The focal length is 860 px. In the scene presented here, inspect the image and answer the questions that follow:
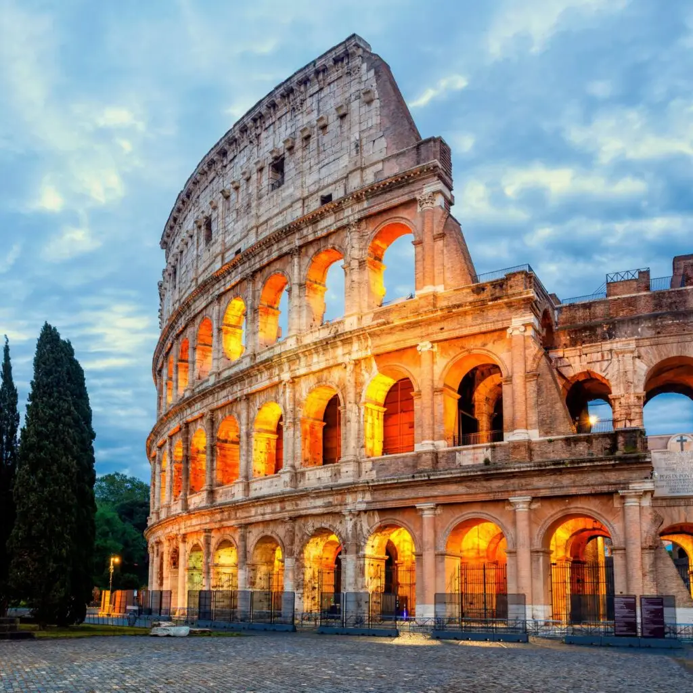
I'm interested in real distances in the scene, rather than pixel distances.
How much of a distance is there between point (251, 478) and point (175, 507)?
23.8ft

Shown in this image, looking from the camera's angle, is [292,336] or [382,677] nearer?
[382,677]

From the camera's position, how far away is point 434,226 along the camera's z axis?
25766 millimetres

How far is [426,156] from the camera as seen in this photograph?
1034 inches

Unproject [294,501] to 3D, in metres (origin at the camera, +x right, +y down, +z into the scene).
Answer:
(-1.66, 4.90, 27.19)

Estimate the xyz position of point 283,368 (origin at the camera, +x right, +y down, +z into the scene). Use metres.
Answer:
(-2.10, 0.74, 28.77)

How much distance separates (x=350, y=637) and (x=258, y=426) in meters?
10.4

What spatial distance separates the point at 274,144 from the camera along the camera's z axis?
32.7 metres

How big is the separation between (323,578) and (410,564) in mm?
2797

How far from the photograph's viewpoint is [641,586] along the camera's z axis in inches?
800

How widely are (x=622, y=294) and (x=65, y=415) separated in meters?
17.0

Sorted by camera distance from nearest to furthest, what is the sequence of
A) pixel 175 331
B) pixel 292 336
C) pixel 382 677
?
1. pixel 382 677
2. pixel 292 336
3. pixel 175 331

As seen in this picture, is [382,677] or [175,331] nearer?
[382,677]

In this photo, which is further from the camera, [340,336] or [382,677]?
[340,336]

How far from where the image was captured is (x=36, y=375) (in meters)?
25.6

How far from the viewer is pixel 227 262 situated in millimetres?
33375

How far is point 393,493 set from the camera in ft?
80.3

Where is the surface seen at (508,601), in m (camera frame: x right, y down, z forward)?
(4.00, 6.31, 21.19)

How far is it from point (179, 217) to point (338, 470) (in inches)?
793

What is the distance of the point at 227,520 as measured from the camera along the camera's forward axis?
30359 millimetres

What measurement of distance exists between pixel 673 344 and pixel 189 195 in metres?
23.8

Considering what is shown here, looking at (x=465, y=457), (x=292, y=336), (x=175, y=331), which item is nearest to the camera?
(x=465, y=457)

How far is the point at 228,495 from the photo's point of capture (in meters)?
30.9
